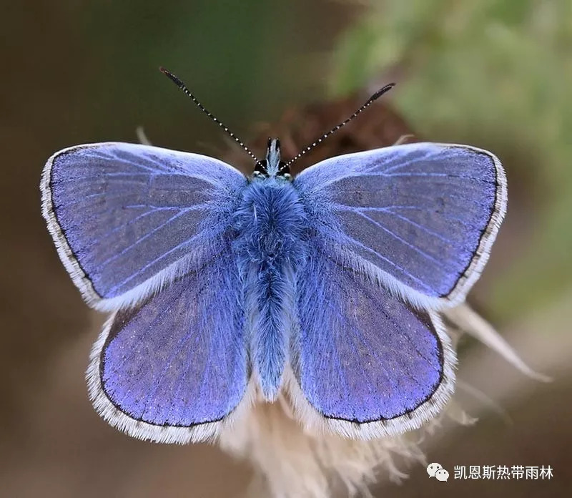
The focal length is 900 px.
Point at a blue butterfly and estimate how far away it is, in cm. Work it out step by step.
Position in the image: (274, 280)
Edge pixels: (77, 284), (477, 277)
Size in the image = √((477 − 77)² + (284 − 277)²) = 400 px
True size ≈ 2.8 cm
Depth = focal length × true size / size in the image = 900 × 2.8 / 400 = 6.3 cm
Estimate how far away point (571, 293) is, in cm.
8.1
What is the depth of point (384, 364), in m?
0.06
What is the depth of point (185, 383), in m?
0.06
